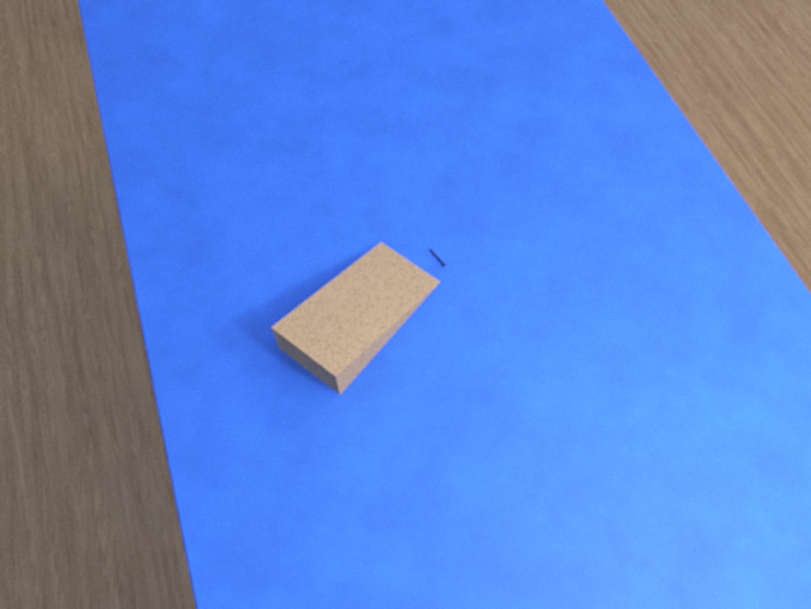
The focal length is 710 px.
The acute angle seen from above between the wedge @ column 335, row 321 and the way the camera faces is 39°.
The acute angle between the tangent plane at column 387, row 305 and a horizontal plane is 16°.
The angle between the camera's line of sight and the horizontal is 62°.
